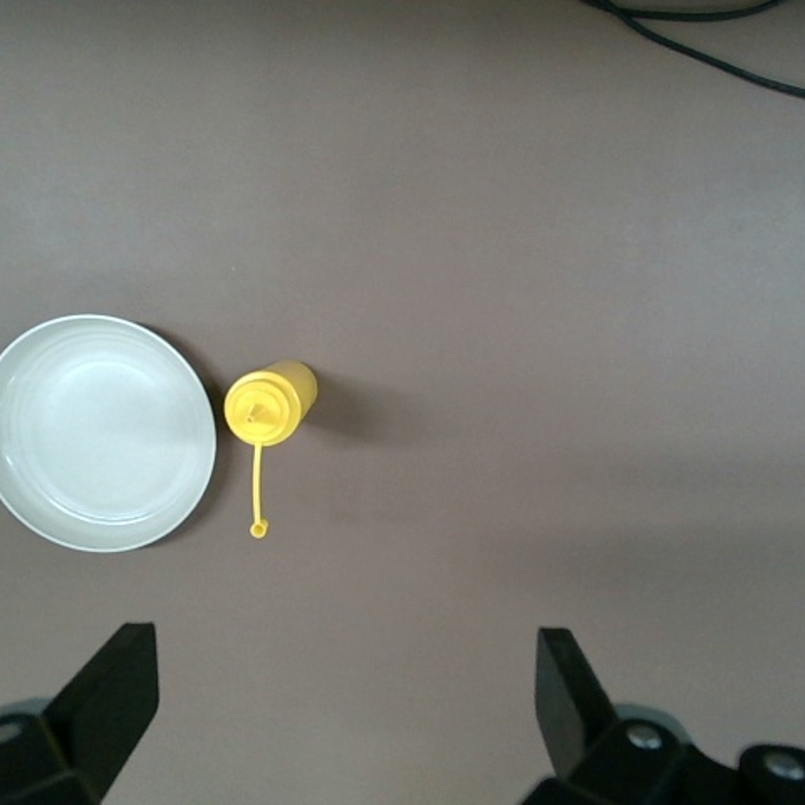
<question>How far do the arm's fingertips sit from the yellow squeeze bottle at pixel (274, 398) (centimetres)? Just the number.</question>
<answer>25.0</answer>
